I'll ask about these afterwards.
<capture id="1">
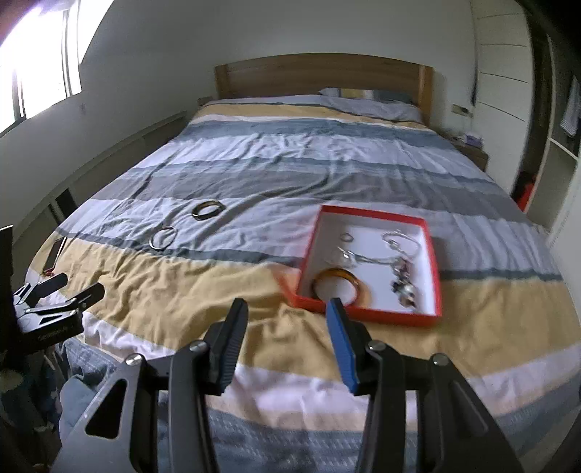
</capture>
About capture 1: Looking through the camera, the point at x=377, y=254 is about 0.366 metres away.
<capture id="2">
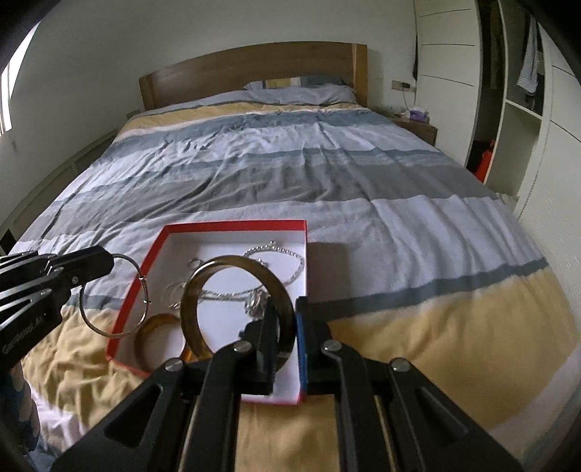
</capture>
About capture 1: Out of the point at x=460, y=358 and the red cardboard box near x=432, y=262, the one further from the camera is the red cardboard box near x=432, y=262.
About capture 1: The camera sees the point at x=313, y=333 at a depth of 0.271 metres.
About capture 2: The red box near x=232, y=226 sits 0.289 metres from the camera.
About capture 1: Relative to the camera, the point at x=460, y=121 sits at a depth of 1.320 metres.
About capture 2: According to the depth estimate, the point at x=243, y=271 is 0.270 metres from the camera.
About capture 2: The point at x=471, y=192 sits 0.355 metres from the camera.
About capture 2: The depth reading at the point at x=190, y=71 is 1.233 metres.
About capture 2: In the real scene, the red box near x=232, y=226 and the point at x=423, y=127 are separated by 1.686 metres, point to point.
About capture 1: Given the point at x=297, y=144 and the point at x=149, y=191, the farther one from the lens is the point at x=297, y=144.
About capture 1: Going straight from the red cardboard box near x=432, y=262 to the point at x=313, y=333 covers 0.215 metres.
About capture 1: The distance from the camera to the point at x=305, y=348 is 0.252 metres.
